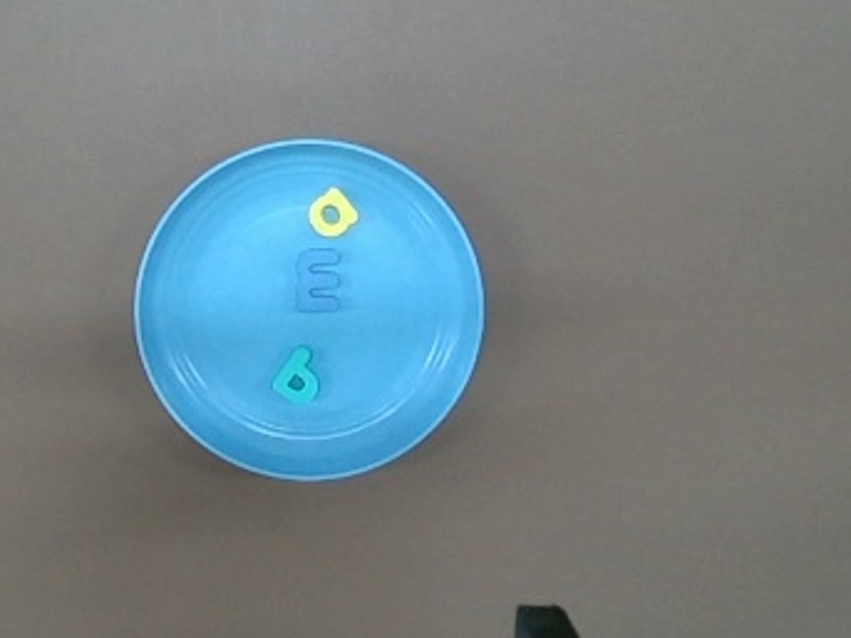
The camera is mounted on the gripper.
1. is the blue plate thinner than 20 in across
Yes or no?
Yes.
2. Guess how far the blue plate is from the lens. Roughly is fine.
It's 22 in away.
